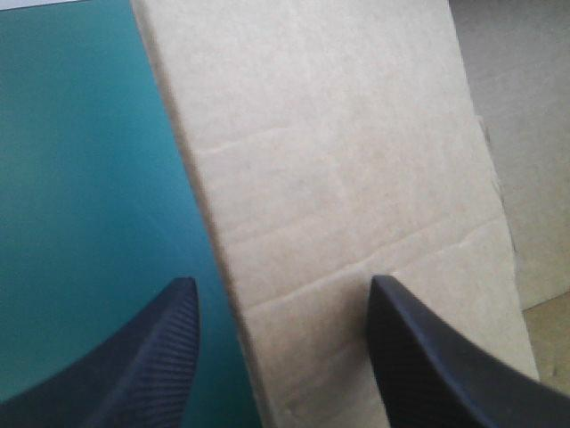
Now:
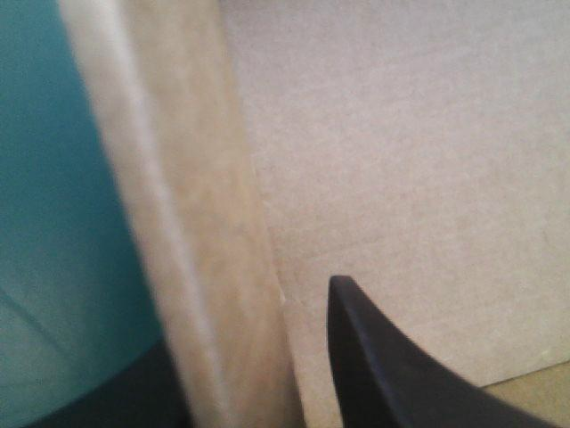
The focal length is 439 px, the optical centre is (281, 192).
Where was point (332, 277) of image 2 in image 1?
on the gripper
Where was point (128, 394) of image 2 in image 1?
on the gripper
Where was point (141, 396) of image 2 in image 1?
on the gripper
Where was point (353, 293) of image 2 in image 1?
on the gripper
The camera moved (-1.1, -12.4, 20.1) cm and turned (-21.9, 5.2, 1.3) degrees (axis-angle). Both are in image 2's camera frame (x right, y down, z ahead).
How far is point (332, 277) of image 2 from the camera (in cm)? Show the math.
In image 1: it moves with the camera, so can't triangulate
Depth ≈ 11.5 cm
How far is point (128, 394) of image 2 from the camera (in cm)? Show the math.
In image 1: it moves with the camera, so can't triangulate
Depth ≈ 6.7 cm
